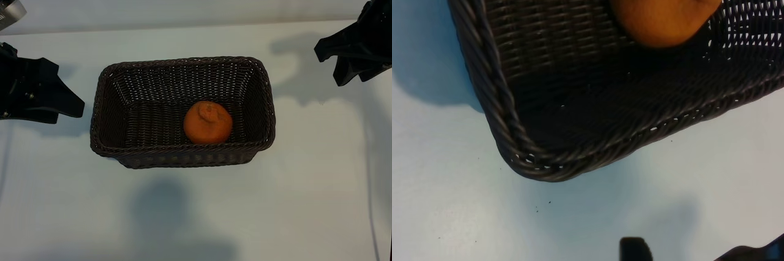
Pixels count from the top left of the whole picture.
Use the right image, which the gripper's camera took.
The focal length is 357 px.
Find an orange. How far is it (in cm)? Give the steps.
Location: (660, 17)
Edges: (616, 16), (709, 16)
Size in pixels = 709 - 616 = 93 px
Real size ≈ 5.9 cm
Depth = focal length · real size / size in pixels = 357 · 5.9 / 93 = 22.6 cm
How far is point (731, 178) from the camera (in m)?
0.333
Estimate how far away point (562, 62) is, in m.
0.230
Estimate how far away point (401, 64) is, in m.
0.192
